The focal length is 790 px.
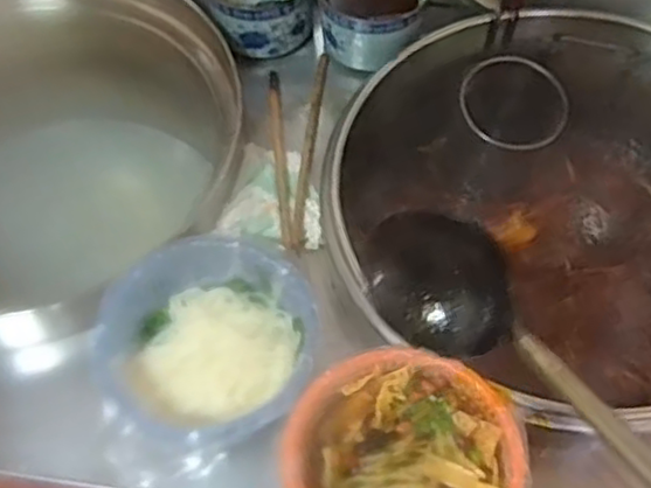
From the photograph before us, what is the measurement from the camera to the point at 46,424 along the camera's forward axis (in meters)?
0.85

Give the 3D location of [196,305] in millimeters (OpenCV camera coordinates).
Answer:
(-115, 57, 713)

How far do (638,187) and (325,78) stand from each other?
397 mm

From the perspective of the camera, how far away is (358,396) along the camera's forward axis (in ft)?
2.09

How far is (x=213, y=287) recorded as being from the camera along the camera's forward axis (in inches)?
28.80

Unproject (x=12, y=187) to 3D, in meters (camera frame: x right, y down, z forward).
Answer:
(-0.397, -0.069, 1.020)

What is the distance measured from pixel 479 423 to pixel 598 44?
1.636ft

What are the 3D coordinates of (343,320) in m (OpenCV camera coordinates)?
(0.017, 0.075, 0.758)

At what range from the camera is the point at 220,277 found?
728 millimetres

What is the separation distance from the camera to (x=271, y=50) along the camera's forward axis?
91.0 cm

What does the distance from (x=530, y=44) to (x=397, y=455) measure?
501mm

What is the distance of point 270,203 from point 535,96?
0.31 metres

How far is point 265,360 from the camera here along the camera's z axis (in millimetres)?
687

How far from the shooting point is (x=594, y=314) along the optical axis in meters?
0.84

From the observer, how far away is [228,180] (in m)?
0.80

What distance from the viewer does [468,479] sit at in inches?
23.19

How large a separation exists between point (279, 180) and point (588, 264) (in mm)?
339
